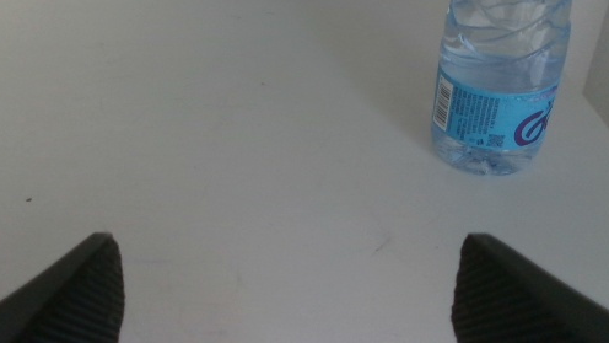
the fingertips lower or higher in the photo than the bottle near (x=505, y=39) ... lower
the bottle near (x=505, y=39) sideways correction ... 0.117 m right
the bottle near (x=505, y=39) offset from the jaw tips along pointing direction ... 0.182 m
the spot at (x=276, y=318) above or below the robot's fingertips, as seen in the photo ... below
